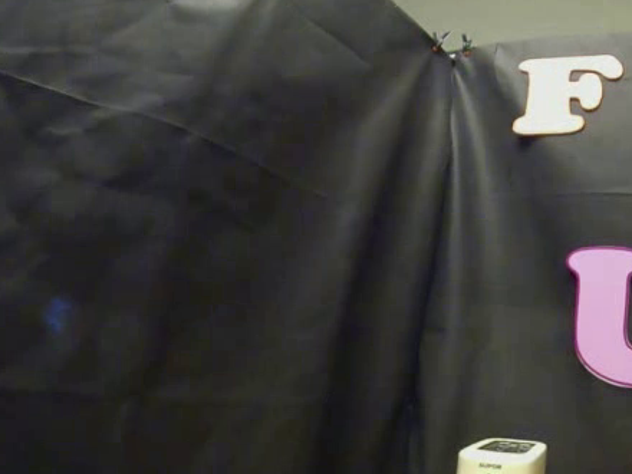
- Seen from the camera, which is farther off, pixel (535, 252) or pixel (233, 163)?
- Pixel (535, 252).
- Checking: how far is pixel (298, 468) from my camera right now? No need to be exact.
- 612mm.
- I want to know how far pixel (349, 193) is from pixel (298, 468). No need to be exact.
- 531mm.
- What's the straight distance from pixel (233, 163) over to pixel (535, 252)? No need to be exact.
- 619mm.
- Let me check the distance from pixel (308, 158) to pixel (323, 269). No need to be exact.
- 209mm.
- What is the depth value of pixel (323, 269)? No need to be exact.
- 741mm.
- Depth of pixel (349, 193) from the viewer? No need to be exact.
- 819mm.
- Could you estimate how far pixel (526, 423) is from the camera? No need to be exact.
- 753mm.
